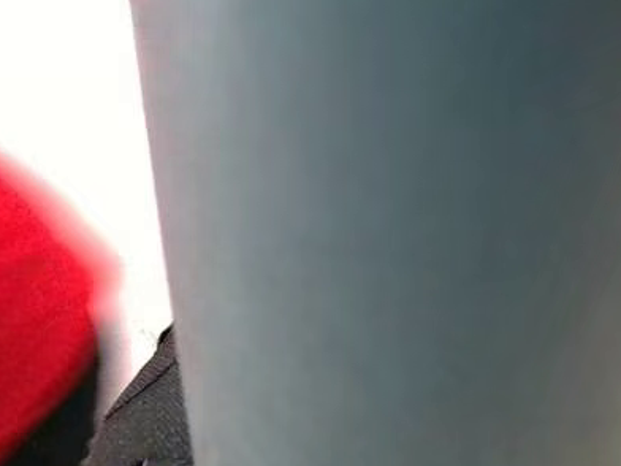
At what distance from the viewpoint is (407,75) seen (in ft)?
0.123

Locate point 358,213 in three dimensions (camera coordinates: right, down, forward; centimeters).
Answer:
(0.3, -0.1, 4.2)

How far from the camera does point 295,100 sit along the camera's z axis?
0.131 feet

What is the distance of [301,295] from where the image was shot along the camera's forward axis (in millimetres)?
47

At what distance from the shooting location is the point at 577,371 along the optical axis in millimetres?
46

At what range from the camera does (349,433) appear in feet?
0.169

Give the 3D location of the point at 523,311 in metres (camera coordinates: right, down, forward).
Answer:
(0.015, 0.005, 0.044)

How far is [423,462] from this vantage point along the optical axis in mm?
52

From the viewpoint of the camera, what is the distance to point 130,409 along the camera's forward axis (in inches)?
2.97

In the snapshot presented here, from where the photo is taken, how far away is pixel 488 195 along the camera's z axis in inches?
1.59

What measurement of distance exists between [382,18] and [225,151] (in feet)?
0.047

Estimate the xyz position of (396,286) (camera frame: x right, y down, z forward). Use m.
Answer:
(0.006, 0.004, 0.044)

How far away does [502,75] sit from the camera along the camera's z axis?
0.121ft
